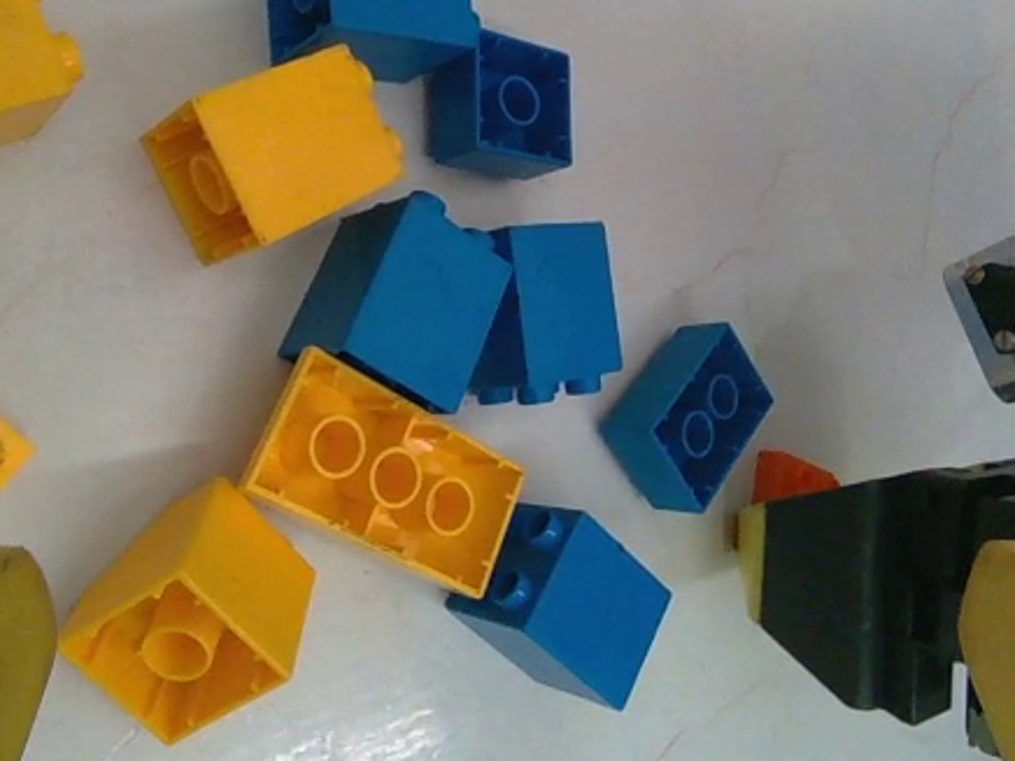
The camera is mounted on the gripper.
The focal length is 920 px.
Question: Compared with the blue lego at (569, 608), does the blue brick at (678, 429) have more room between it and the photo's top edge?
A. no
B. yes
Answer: A

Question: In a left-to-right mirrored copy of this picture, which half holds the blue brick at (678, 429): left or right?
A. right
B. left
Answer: B

